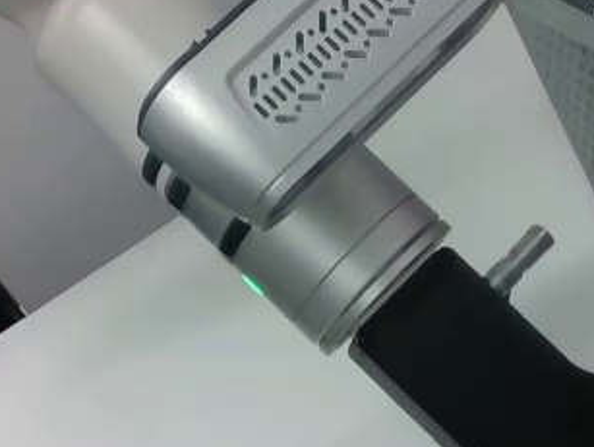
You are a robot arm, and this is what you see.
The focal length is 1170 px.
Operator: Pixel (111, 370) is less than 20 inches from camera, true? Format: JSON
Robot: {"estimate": false}
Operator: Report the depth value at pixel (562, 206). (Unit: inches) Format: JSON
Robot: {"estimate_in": 23.8}
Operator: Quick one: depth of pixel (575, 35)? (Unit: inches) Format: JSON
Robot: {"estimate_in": 15.3}
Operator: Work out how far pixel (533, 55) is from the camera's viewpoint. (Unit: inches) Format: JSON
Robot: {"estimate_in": 18.7}
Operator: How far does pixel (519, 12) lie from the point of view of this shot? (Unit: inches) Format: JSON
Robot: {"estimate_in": 17.0}
